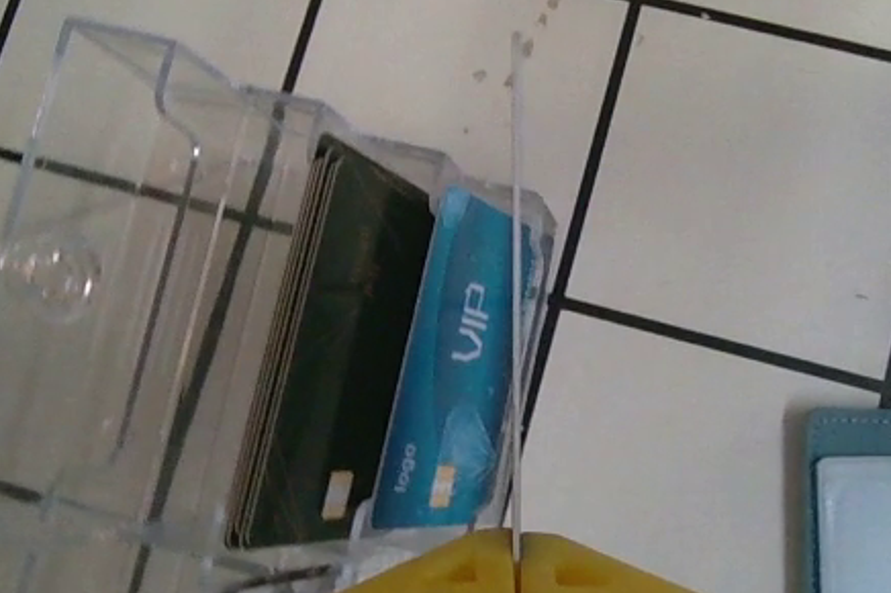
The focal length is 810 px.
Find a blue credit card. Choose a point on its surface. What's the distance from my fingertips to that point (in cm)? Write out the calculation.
Where the fingertips would meet: at (511, 577), depth ~ 9.4 cm
Blue credit card: at (450, 409), depth ~ 20.7 cm
Forward = object depth - fingertip depth = 20.7 - 9.4 = 11.3 cm
Right of the fingertips ~ -1.4 cm
Down from the fingertips ~ -0.2 cm
Total distance = sqrt(forward**2 + right**2 + down**2) = sqrt(11.3**2 + (-1.4)**2 + (-0.2)**2) = 11.4 cm
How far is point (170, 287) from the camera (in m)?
0.25
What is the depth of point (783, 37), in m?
0.25
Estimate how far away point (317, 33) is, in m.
0.26
